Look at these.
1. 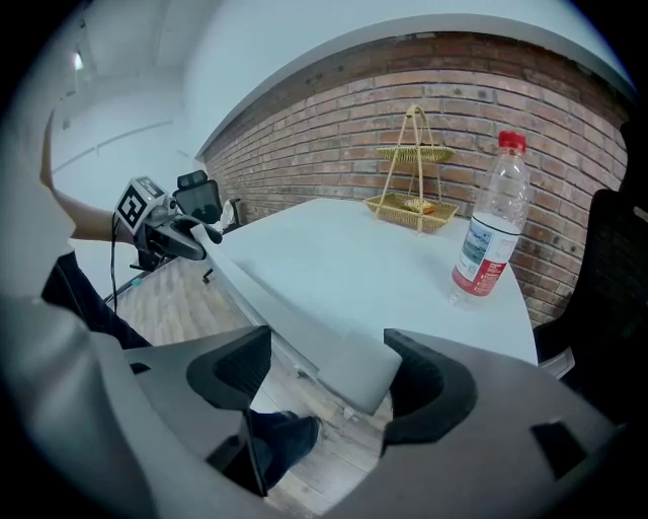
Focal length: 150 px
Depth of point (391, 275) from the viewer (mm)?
255 millimeters
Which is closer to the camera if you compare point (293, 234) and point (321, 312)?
Point (321, 312)
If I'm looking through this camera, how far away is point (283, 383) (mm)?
684 millimeters
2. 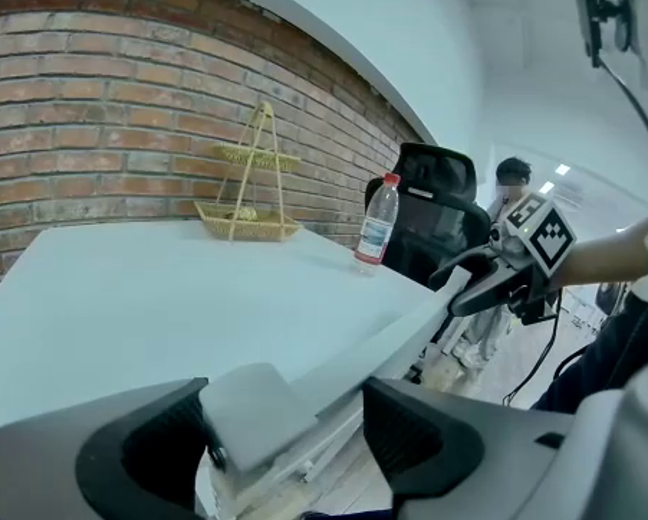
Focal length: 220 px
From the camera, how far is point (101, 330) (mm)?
145 millimeters
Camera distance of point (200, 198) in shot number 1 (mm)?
1383 millimeters
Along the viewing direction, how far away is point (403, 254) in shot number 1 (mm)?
304 millimeters
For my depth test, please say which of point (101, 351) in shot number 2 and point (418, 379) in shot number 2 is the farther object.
Point (418, 379) in shot number 2
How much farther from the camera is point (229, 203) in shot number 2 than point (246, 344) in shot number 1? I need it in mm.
581 millimeters
